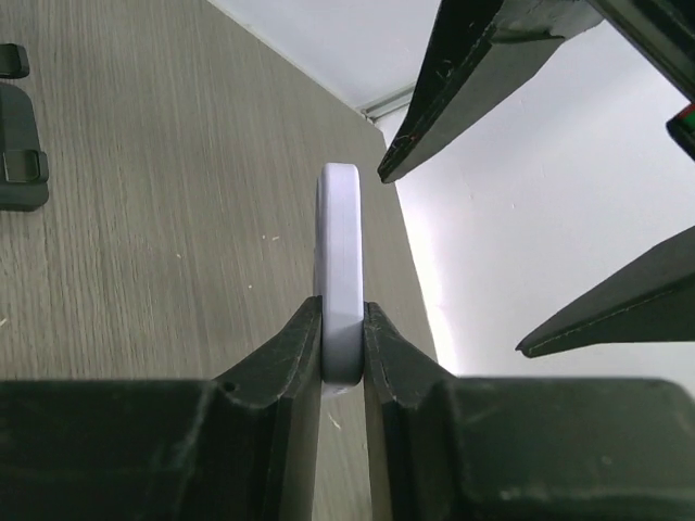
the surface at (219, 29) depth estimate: 42 centimetres
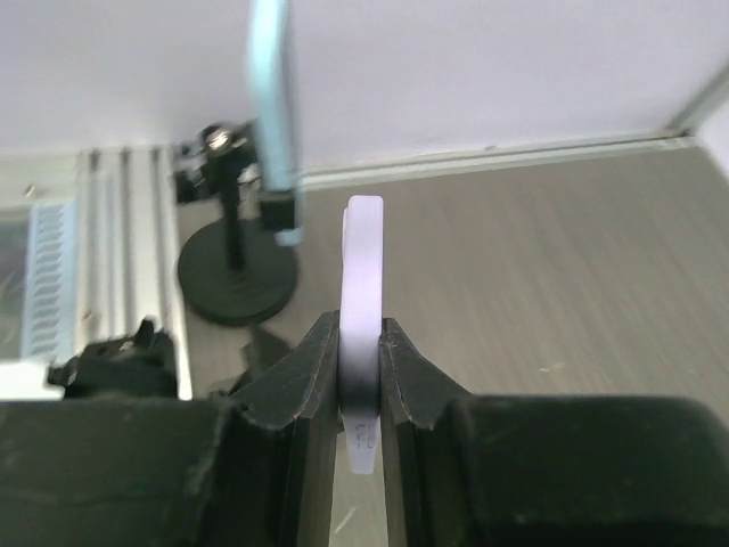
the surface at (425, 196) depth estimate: 50 centimetres
